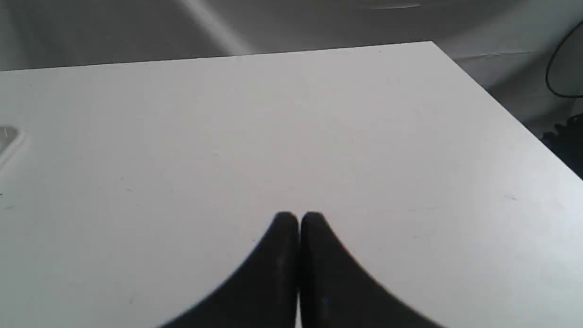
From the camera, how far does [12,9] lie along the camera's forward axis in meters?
1.246

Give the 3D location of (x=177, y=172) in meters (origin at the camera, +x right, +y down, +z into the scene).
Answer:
(-0.115, 0.009, 0.439)

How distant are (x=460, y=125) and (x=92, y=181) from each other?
0.400 metres

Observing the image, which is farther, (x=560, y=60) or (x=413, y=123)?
(x=560, y=60)

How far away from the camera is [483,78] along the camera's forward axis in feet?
4.582

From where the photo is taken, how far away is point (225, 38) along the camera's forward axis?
1.335 metres

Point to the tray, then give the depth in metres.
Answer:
(4, 144), 0.484 metres

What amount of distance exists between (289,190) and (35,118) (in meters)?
0.346

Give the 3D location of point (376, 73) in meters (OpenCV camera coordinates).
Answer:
(0.122, -0.130, 0.611)

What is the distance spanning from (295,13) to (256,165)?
986 mm

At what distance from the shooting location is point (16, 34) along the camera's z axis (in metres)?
1.292

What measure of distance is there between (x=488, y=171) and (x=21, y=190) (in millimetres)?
457

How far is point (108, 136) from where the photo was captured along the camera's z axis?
0.499m

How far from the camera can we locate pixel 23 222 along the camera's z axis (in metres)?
0.390

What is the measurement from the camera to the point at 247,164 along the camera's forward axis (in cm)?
44.7

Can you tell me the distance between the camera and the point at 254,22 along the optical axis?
1317 mm

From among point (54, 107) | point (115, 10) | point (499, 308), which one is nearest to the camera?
point (499, 308)

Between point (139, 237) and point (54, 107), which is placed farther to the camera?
point (54, 107)
